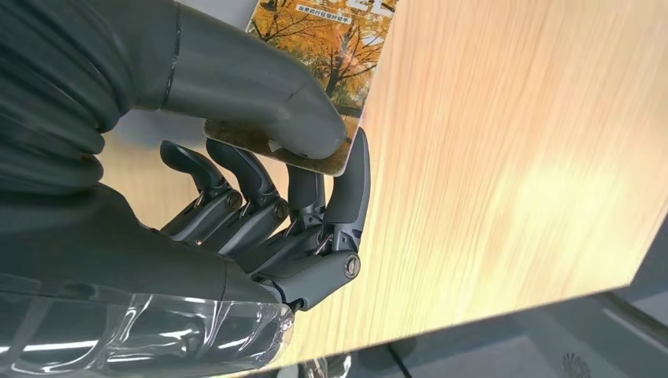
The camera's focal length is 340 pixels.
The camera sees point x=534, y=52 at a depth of 9.5 in.
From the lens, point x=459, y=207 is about 11.0 in away.
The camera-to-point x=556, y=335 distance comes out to 43.7 in.
